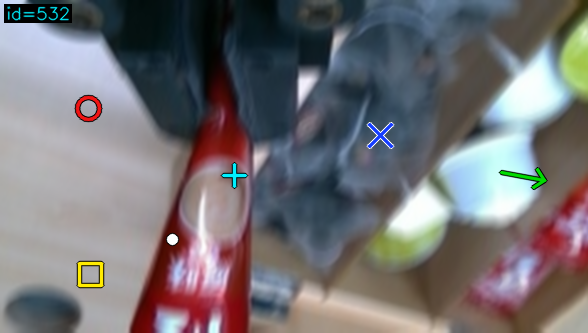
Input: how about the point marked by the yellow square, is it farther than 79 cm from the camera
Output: no
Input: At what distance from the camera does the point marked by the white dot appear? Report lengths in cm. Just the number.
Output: 8.9
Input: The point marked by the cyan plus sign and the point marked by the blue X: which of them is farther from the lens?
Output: point marked by the blue X
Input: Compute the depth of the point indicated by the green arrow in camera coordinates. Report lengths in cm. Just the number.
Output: 26.1
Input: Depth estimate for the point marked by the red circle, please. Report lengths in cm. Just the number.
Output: 27.1
